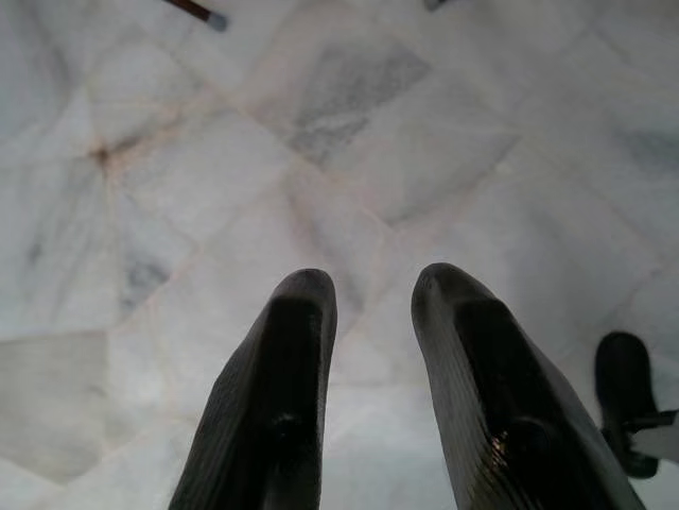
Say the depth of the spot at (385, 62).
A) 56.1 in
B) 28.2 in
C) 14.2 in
B
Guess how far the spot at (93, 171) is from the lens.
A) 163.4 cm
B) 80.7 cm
B
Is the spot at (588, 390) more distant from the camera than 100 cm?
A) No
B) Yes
A
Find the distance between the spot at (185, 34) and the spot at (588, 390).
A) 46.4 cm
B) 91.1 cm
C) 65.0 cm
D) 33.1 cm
B
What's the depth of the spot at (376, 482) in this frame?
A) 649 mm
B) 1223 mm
A
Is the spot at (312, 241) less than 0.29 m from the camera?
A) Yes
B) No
B
